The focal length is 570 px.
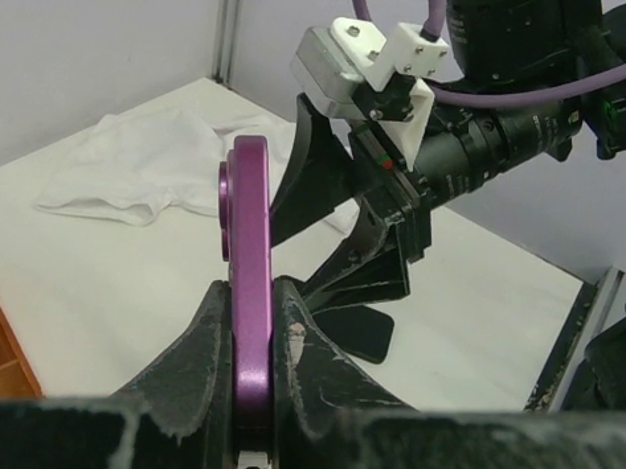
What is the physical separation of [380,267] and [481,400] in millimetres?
362

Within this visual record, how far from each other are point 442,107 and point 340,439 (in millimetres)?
309

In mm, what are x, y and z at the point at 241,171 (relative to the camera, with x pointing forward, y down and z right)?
(123, -14, -16)

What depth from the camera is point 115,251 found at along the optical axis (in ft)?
2.21

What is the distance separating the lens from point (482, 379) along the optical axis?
65.4cm

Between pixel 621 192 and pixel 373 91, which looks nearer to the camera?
pixel 373 91

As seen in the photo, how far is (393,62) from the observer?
23.9 cm

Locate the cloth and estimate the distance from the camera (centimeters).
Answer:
[143, 168], 78.6 centimeters

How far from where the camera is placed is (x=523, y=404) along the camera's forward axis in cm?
64.3

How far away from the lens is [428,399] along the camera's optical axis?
2.032ft

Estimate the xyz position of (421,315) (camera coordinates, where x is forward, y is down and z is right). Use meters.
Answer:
(0.706, 0.097, 0.129)

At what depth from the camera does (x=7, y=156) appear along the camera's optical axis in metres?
0.76

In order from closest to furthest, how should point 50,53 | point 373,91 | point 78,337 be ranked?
point 373,91, point 78,337, point 50,53

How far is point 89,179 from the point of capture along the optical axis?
29.50 inches

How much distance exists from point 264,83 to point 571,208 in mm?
550

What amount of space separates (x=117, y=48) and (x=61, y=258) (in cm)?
35.6

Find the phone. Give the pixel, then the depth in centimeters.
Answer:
[246, 234], 11.6 centimeters

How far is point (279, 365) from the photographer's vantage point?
0.299 ft

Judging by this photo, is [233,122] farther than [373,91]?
Yes
